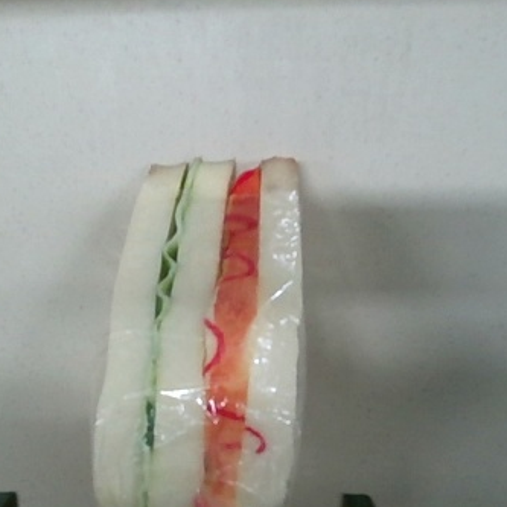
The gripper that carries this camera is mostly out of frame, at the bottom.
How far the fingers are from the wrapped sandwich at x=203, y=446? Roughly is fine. 0.04 m
